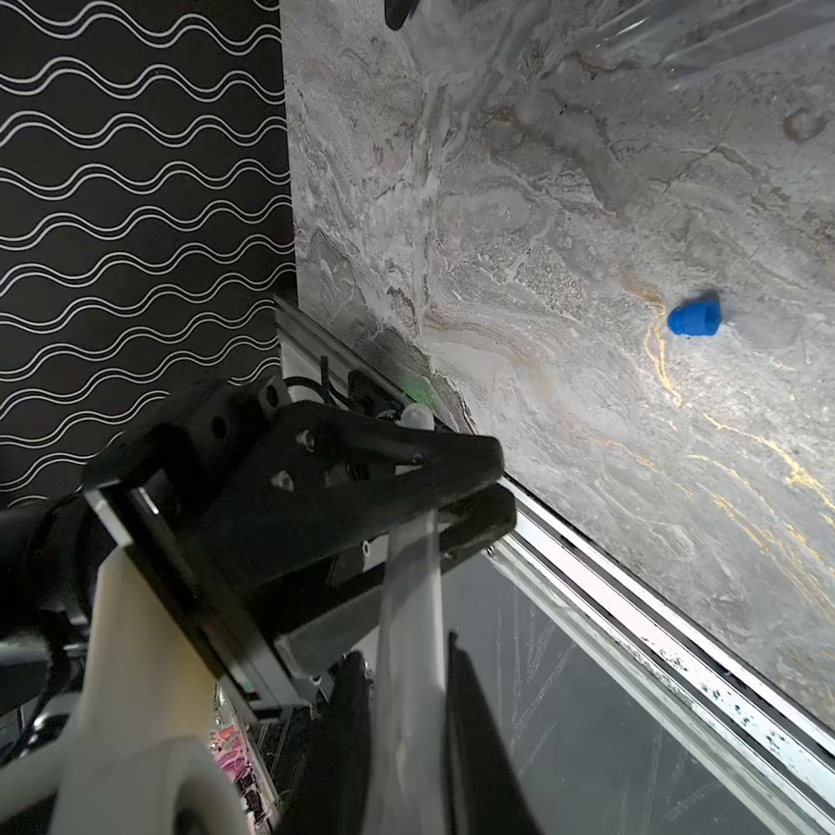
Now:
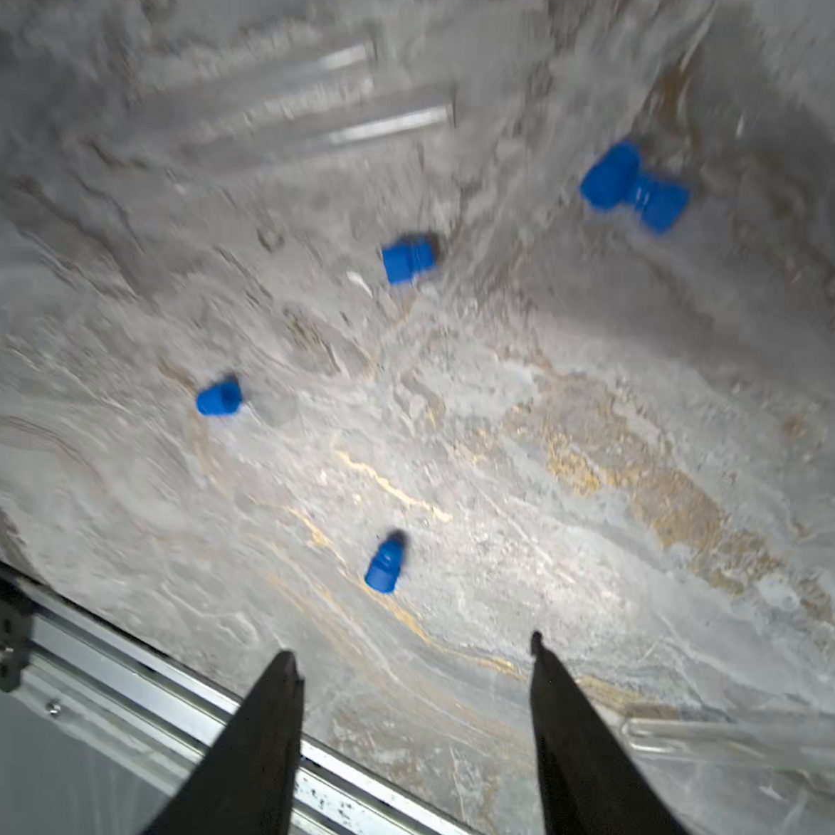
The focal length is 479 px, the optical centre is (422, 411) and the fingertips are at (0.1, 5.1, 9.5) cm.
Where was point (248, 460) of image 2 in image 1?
[717, 383]
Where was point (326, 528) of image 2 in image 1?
[815, 469]
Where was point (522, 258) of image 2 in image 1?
out of view
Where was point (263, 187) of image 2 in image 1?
[806, 58]
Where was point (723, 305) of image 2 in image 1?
out of view
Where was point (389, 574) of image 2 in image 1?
out of view
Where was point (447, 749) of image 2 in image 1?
out of view
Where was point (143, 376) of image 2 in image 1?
[602, 292]
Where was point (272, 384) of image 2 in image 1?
[768, 304]
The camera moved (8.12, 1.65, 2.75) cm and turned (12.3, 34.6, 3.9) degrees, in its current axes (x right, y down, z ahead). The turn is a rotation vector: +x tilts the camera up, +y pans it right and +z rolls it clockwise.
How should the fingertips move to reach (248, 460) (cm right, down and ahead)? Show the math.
In image 1: (717, 383)
Lens distortion: small
Without the rotation = (717, 383) rotated by (-12.3, -34.6, -3.9) degrees = (398, 478)
Disparity in x = 398 - 248 = 150 px
Pixels from centre = 398 - 422 = -24 px
Depth = (focal length * move right - pixels from centre * move ahead) / disparity = (479 * 8.12 - (-24) * 2.75) / 150 = (3889.48 - (-66)) / 150 = 3955.48 / 150 = 26.4 cm
Right of the camera = (x - centre x) * depth / focal length = (248 - 422) * 26.4 / 479 = -9.6 cm
Down from the camera = (y - centre y) * depth / focal length = (460 - 411) * 26.4 / 479 = 2.7 cm
From the fingertips = (right, down, depth) - fingertips = (-9.6, 2.7, 26.4) - (0.1, 5.1, 9.5) = (-9.7, -2.4, 16.9) cm
Between the fingers? no
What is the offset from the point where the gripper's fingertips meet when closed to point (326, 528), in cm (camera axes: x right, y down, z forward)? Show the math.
In image 1: (815, 469)
Lens distortion: small
Without the rotation = (815, 469) rotated by (-12.3, -34.6, -3.9) degrees = (473, 541)
Disparity in x = 473 - 326 = 147 px
Pixels from centre = 473 - 422 = 51 px
Depth = (focal length * move right - pixels from centre * move ahead) / disparity = (479 * 8.12 - 51 * 2.75) / 147 = (3889.48 - 140.25) / 147 = 3749.23 / 147 = 25.5 cm
Right of the camera ≈ -5.1 cm
Down from the camera ≈ 5.8 cm
From the fingertips = (right, down, depth) - fingertips = (-5.1, 5.8, 25.5) - (0.1, 5.1, 9.5) = (-5.2, 0.7, 16.0) cm
Between the fingers? no
